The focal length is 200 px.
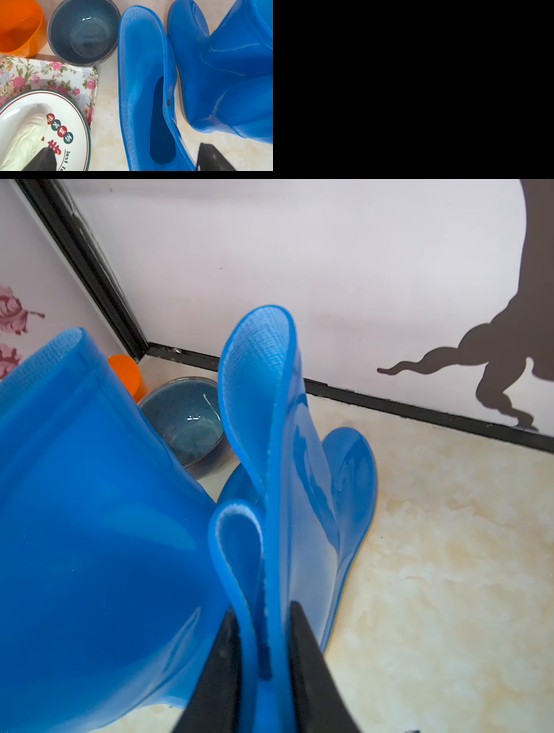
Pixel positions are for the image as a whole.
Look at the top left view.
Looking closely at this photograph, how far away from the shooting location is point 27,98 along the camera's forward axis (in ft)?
1.250

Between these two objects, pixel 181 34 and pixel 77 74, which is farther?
pixel 77 74

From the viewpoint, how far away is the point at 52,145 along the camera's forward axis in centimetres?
38.6

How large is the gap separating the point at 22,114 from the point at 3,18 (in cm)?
18.0

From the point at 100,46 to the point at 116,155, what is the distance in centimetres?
19.3

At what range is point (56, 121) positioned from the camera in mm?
391

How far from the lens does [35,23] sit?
40.9 cm

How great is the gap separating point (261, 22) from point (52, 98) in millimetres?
346

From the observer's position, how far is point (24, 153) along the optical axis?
341 mm

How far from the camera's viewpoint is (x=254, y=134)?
21.8 centimetres

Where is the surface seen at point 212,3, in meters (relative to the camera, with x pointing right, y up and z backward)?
(0.167, 0.172, -0.441)

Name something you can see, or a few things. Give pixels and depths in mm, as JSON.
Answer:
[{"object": "orange cup", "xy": [12, 24], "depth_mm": 397}, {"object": "grey-blue bowl", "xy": [84, 28], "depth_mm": 408}, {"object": "plate", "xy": [79, 154], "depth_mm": 382}, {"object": "floral tray", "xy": [35, 71], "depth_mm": 406}]

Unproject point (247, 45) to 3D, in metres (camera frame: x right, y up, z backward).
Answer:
(0.098, 0.034, -0.185)

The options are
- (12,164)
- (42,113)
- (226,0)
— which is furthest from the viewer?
(226,0)

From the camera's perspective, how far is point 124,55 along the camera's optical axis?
0.155m

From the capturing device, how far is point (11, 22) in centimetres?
39.3

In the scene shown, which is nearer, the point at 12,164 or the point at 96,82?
the point at 12,164

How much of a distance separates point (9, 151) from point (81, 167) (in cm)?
11.7
